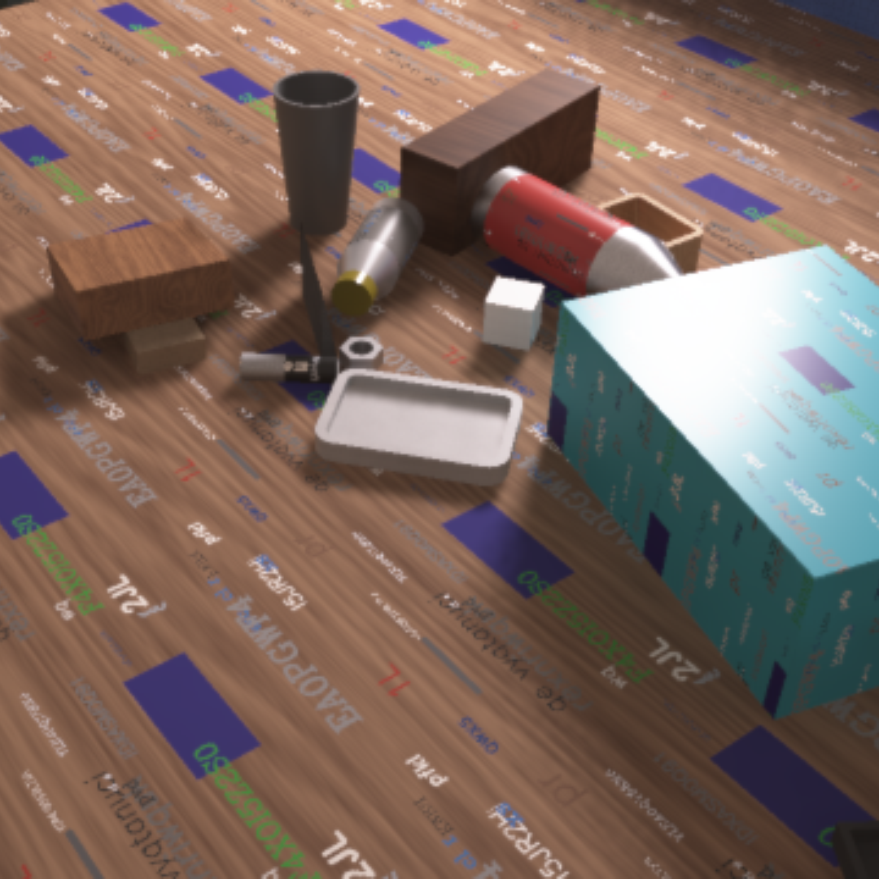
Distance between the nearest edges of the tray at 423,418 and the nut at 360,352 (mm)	13
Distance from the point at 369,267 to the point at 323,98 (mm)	170
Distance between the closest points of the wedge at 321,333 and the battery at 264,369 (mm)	11
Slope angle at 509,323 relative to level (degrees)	90
